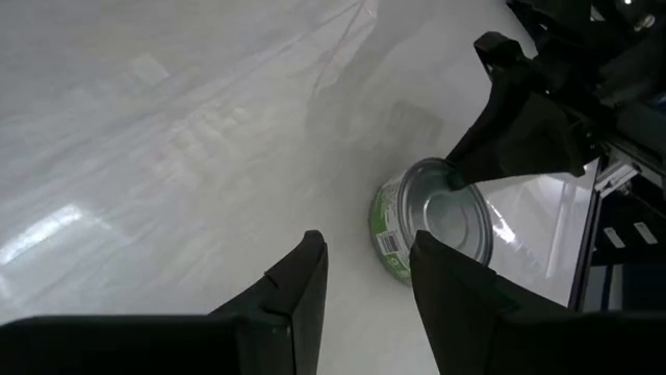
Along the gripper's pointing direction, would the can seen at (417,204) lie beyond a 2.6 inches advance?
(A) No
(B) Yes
B
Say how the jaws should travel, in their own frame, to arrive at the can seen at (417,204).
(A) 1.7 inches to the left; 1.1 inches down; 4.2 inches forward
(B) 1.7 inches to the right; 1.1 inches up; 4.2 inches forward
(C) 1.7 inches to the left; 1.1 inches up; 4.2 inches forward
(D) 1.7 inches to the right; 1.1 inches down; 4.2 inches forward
D
